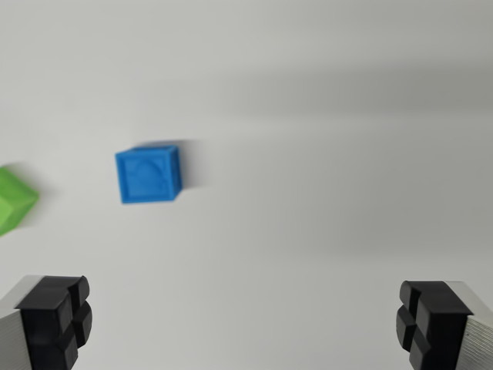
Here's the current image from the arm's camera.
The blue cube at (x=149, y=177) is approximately 6.3 cm in width.
